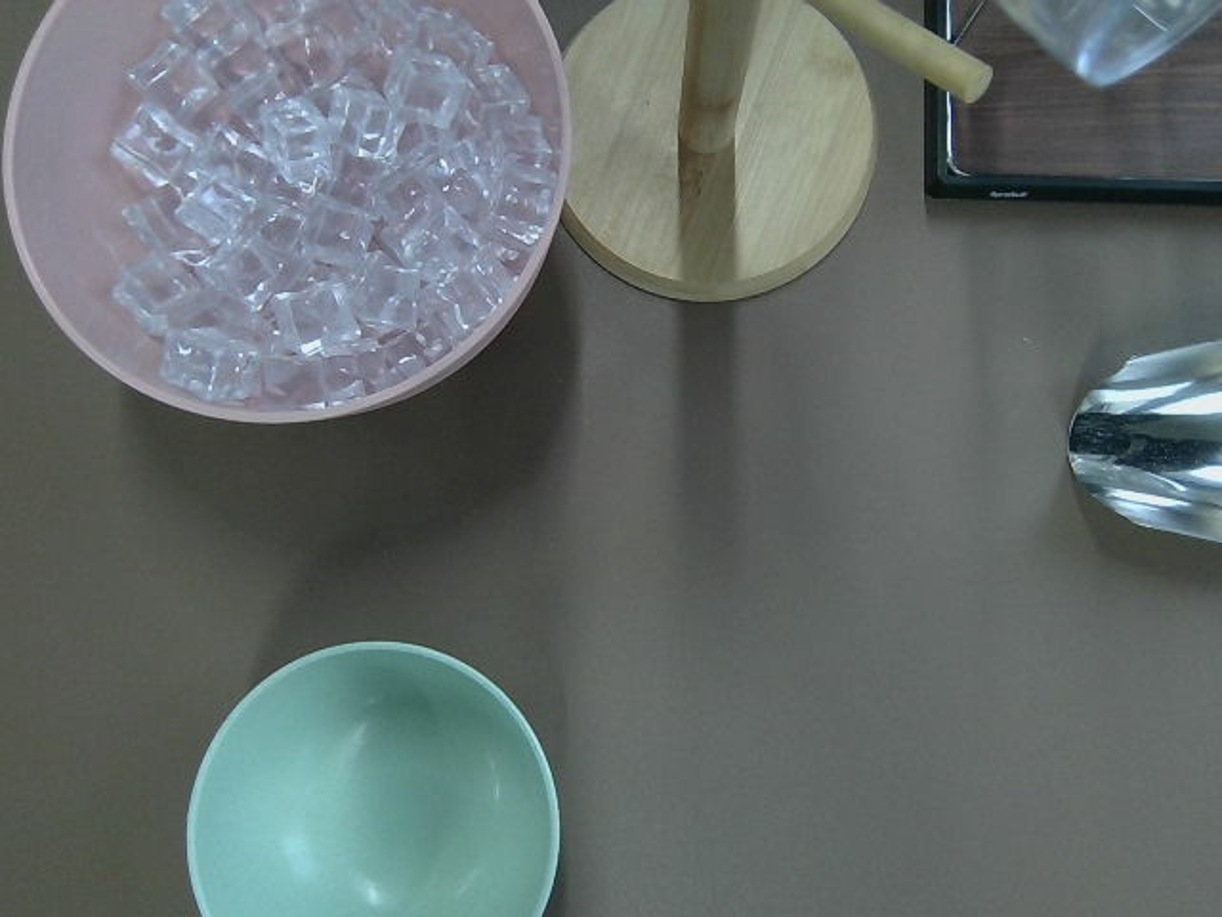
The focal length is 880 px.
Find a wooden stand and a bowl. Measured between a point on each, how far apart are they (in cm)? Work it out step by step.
Wooden stand: pixel (722, 113), depth ≈ 35.8 cm
Bowl: pixel (375, 782), depth ≈ 37.5 cm
Offset across the image ≈ 31.3 cm
Depth offset = 37.5 − 35.8 = 1.7 cm
Straight-line distance = √(offset across the image² + depth offset²) = √(31.3² + 1.7²) = 31.3 cm
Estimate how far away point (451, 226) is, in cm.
33.6
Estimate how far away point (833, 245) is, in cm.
39.6
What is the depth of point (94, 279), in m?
0.329
